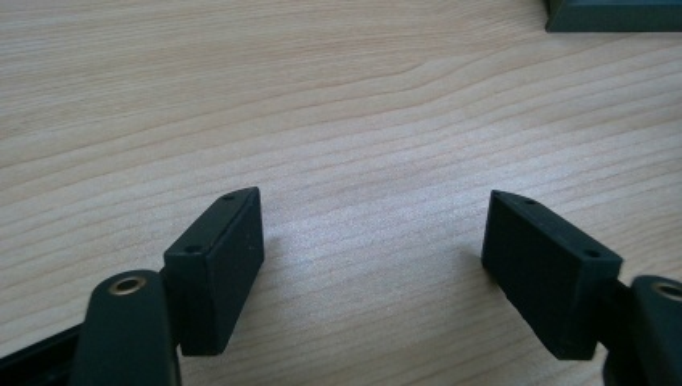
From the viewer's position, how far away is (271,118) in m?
0.135

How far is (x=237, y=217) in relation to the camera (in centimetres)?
7.7

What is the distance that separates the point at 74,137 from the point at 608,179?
0.196m

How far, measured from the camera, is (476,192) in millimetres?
120

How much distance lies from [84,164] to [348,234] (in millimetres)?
98

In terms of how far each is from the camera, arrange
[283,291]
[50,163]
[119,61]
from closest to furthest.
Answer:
[283,291]
[50,163]
[119,61]

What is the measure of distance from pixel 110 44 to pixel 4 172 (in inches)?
2.74

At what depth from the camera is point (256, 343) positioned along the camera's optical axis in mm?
97

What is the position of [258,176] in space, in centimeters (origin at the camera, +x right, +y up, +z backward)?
(-2.9, 0.6, -12.3)

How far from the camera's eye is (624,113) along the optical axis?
0.451 ft

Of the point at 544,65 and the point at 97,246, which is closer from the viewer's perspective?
the point at 97,246

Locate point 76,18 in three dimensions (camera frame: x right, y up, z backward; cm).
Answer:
(-12.5, 8.2, -16.3)

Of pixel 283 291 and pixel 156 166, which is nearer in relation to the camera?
pixel 283 291

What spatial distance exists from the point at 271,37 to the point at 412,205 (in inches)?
3.98

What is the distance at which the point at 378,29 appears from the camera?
0.161 meters

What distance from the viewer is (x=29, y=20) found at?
0.162m

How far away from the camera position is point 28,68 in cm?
14.6

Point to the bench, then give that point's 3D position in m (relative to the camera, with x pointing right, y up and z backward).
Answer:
[322, 97], at (-0.008, 0.039, -0.141)
